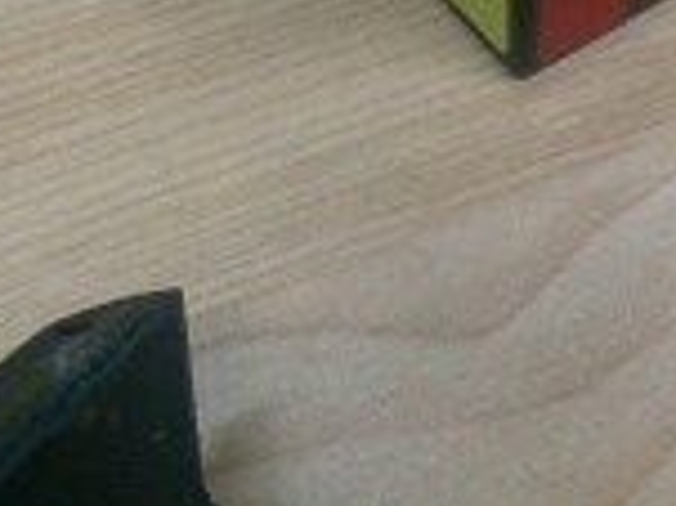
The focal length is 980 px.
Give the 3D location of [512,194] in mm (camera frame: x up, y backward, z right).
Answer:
(7, -114, 21)

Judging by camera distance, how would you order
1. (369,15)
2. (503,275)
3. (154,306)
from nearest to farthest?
(154,306), (503,275), (369,15)

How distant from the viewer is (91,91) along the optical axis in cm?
13.1

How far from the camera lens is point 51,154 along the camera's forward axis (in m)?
0.127

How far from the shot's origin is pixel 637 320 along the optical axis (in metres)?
0.103

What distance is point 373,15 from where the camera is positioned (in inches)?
5.16

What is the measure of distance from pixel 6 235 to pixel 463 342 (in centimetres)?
5.5

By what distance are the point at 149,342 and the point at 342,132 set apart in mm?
48

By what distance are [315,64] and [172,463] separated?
6.1cm

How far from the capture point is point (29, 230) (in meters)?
0.121

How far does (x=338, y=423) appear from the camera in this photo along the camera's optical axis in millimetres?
103

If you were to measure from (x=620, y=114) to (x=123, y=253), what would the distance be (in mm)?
61

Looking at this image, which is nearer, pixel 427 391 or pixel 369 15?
pixel 427 391

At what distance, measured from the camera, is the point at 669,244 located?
0.352 feet

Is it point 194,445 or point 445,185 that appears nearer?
point 194,445

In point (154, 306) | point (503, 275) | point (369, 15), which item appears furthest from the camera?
point (369, 15)

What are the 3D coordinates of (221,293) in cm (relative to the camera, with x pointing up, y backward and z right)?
(-0.5, -11.3, -1.2)

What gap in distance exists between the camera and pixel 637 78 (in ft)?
0.393

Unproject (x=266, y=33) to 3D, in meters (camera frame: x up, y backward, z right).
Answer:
(0.028, -0.132, -0.009)

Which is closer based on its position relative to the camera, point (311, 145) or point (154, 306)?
point (154, 306)

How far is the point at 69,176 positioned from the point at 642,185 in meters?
0.068

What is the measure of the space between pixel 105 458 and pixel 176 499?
0.039 ft

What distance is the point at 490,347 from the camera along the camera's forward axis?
105 mm
